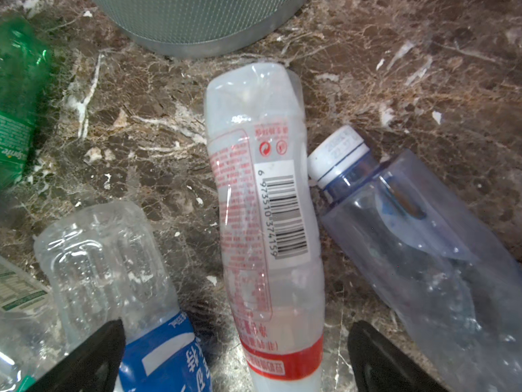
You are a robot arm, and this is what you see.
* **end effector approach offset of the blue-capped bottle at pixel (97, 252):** 38 millimetres
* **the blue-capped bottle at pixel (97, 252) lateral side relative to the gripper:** left
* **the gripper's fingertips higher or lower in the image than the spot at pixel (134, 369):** higher
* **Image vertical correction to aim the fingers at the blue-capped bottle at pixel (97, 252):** up
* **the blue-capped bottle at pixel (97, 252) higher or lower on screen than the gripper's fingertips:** higher
